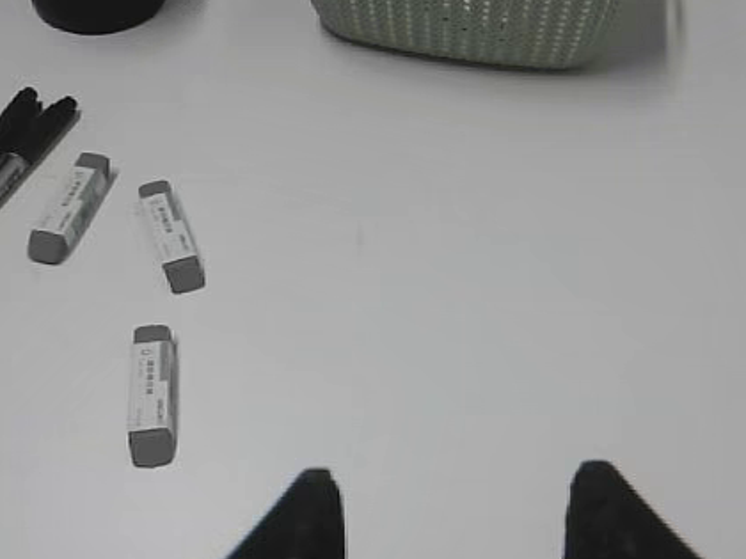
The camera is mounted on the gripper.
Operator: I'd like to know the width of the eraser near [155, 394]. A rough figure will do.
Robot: Around 2 centimeters
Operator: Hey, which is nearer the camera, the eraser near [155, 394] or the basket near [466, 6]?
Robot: The eraser
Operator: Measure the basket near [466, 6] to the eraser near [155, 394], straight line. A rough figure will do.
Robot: Around 25 centimeters
